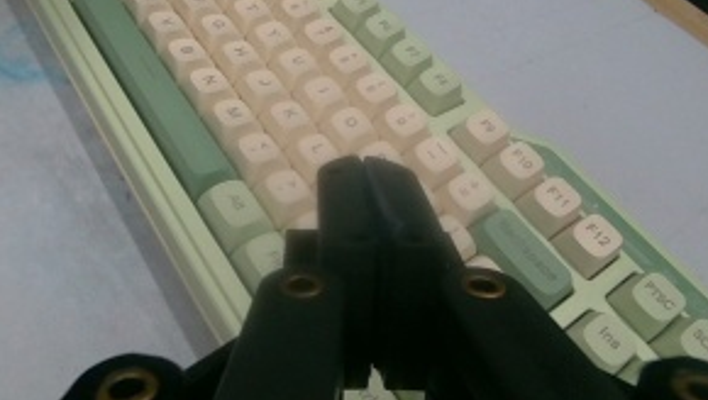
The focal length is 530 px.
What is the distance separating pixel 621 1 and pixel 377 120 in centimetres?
28.2

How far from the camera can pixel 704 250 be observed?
0.260 meters

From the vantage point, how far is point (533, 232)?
0.188 metres

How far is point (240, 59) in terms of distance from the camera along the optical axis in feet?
0.689

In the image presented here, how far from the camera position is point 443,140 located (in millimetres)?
205

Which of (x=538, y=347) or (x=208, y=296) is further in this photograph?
(x=208, y=296)

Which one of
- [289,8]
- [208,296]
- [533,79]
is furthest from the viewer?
[533,79]

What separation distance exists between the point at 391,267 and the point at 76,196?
0.506 feet

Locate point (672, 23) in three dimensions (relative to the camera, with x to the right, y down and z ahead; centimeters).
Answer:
(22.8, -12.8, 39.2)

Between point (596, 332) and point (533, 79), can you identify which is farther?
point (533, 79)

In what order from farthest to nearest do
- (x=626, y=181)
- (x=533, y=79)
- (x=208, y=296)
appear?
(x=533, y=79)
(x=626, y=181)
(x=208, y=296)

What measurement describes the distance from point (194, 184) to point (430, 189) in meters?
0.085

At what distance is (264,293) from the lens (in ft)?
0.236

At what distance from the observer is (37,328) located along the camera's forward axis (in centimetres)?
16.0

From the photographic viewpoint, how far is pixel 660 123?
313 millimetres

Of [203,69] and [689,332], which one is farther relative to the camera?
[203,69]

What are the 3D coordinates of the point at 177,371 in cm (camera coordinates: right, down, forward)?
(-2.1, 2.0, 6.1)

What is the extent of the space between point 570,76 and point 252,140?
0.214m

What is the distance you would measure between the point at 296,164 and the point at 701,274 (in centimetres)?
19.3

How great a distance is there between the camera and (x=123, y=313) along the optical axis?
6.69 inches

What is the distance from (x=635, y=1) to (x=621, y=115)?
146 mm

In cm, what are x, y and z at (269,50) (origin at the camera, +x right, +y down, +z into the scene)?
(-3.6, -6.3, 21.9)

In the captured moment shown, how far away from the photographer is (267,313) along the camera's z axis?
6.8 centimetres
